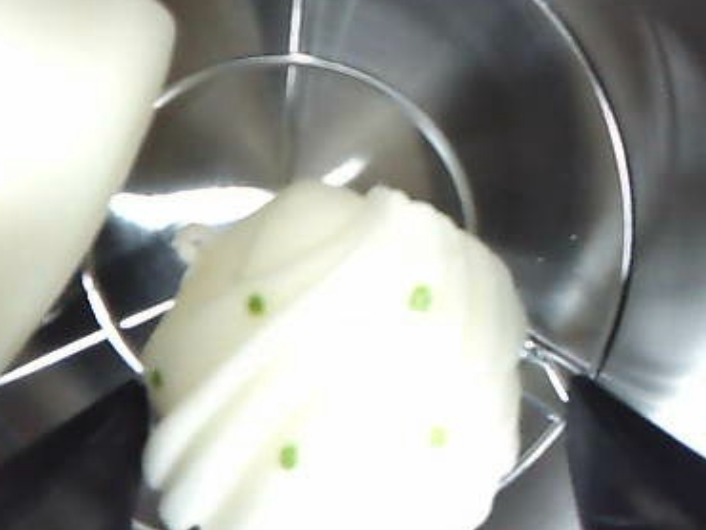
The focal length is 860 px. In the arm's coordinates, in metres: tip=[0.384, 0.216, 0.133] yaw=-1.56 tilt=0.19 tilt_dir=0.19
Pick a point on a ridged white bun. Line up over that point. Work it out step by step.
Ridged white bun: at (321, 319)
Going straight down, the gripper lands at: (361, 407)
Offset right in the image ≈ -0.005 m
Offset up in the image ≈ 0.019 m
Image right, in the arm's axes = (cos(yaw), sin(yaw)) = (cos(-1.56), sin(-1.56)) = (0.011, -1.000)
Image up, in the arm's axes = (-sin(yaw), cos(yaw)) = (1.000, 0.011)
Move = offset right * image right + offset up * image up = -0.005 * (0.011, -1.000) + 0.019 * (1.000, 0.011) = (0.019, 0.005) m
Goal = tip + move = (0.384, 0.216) + (0.019, 0.005) = (0.403, 0.221) m
Length of the move = sqrt(0.019^2 + 0.005^2) = 0.01965 m
Lined up to begin with (within 0.02 m)? 0.01965 < 0.02, so yes
